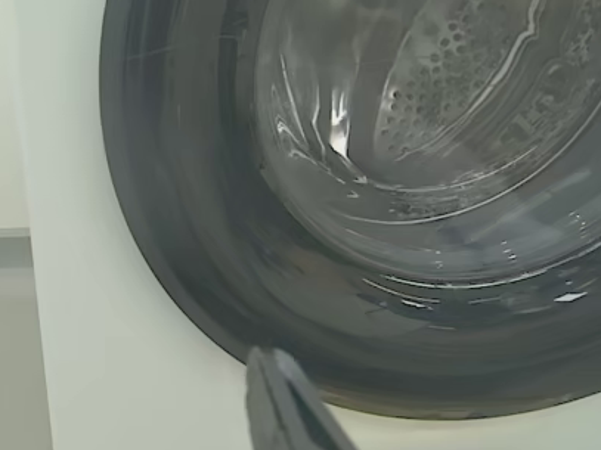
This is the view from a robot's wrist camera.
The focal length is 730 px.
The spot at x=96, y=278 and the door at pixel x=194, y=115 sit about 13.5 centimeters from each other.
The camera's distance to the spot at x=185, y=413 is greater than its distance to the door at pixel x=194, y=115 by 11.4 centimeters.
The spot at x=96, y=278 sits 48.5 centimeters from the camera.
